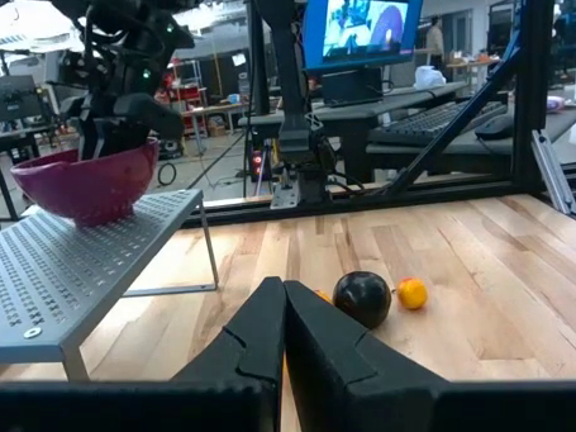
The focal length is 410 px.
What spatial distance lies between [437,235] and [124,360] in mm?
441

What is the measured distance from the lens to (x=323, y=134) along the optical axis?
78.4 centimetres

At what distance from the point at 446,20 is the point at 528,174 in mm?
3832

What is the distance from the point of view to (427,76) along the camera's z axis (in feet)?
4.021

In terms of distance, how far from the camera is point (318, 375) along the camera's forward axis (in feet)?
0.244

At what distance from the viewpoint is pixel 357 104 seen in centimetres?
109.2

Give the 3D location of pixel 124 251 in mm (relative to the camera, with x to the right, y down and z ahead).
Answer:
(-138, 30, 333)

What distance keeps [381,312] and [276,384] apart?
1.221 ft

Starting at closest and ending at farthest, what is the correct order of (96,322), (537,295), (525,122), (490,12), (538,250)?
(96,322) < (537,295) < (538,250) < (525,122) < (490,12)

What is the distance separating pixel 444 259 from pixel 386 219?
14.4cm

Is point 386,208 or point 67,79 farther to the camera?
point 386,208

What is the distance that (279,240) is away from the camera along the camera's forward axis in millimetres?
651

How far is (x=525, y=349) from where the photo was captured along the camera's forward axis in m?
0.377

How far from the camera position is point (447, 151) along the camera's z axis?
2.681 feet

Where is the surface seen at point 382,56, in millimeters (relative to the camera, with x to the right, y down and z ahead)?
(256, -437, 1165)

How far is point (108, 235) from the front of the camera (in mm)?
376

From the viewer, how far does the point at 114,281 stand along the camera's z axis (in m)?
0.278

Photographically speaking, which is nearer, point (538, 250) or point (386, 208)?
point (538, 250)

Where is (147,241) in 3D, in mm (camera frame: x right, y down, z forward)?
(-124, 22, 351)

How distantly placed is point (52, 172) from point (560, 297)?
0.511 metres

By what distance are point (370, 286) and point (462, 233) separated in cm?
24.2

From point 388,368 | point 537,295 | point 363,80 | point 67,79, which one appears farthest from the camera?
point 363,80
